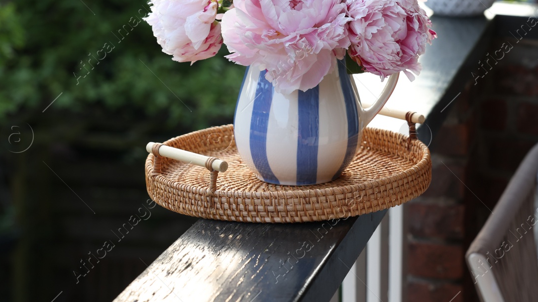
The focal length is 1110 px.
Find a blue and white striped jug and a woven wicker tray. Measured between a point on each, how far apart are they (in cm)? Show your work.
Blue and white striped jug: at (302, 126), depth ≈ 117.6 cm
Woven wicker tray: at (266, 202), depth ≈ 114.0 cm
Difference across the image ≈ 8.3 cm
Depth difference = 117.6 - 114.0 = 3.6 cm
Straight-line distance = √(difference across the image² + depth difference²) = √(8.3² + 3.6²) = 9.0 cm
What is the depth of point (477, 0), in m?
2.068
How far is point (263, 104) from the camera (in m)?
1.187
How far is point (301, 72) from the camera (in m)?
1.115
